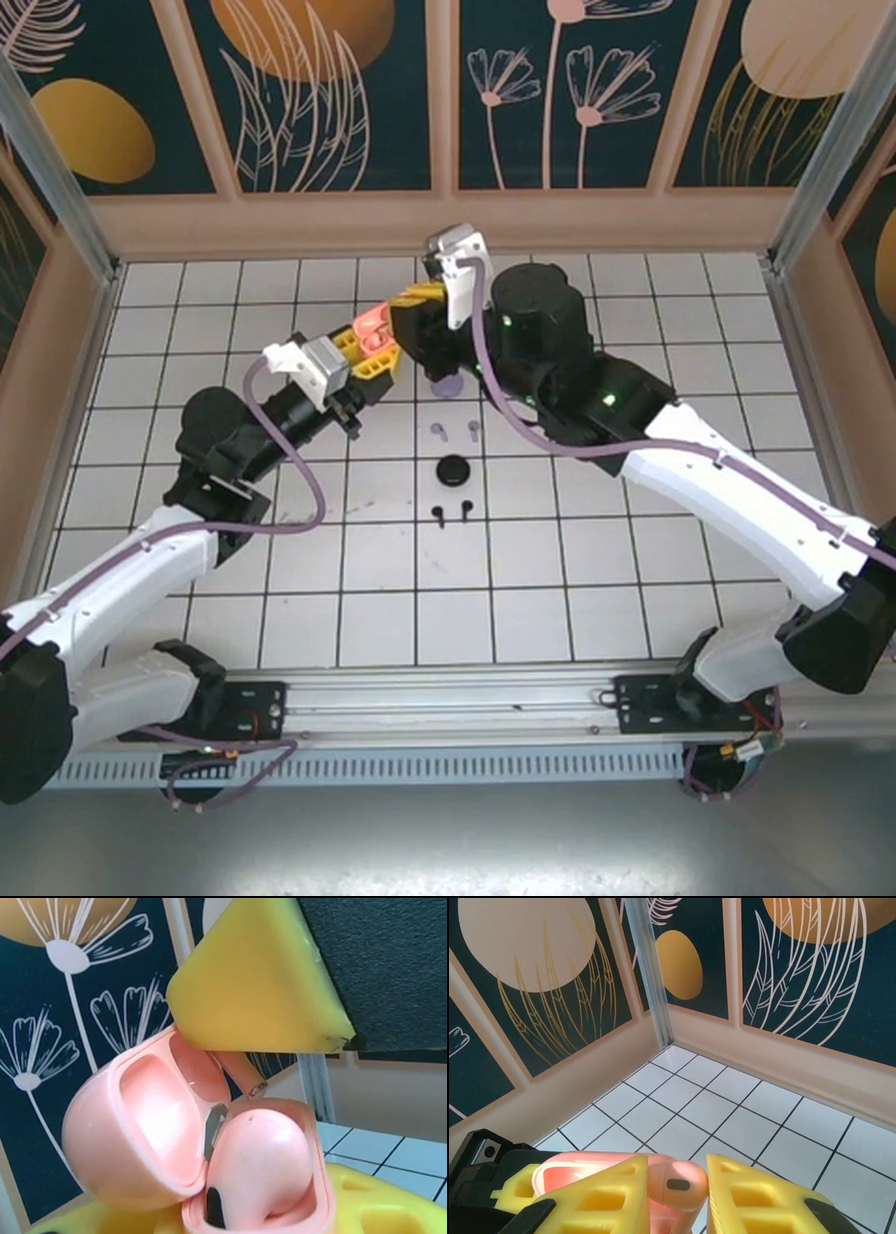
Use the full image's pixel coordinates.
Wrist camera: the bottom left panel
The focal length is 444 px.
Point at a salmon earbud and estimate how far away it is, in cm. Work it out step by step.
Position in the image: (260, 1173)
Edge pixels: (208, 1169), (311, 1169)
Span in the image = 311 − 208 = 103 px
Actual span ≈ 1.5 cm
Depth = focal length × actual span ÷ span in the image = 444 × 1.5 ÷ 103 = 6.5 cm
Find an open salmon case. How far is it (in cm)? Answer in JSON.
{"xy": [142, 1133], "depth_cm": 5.9}
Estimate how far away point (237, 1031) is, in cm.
8.4
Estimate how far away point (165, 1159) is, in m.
0.061
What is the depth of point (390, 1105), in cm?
84.9
